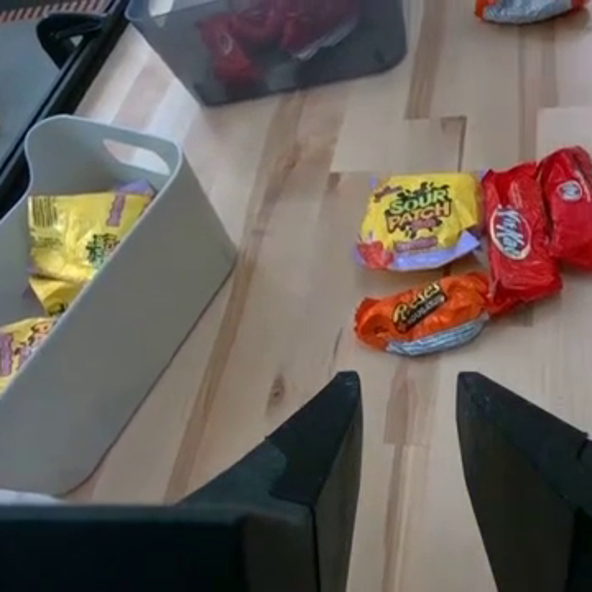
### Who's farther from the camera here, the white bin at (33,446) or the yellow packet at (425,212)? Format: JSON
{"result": "yellow packet"}

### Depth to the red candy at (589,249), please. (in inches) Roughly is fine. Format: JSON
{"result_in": 10}

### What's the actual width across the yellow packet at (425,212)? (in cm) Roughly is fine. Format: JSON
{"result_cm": 7}

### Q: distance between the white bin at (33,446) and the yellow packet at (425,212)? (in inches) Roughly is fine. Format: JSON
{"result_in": 9}

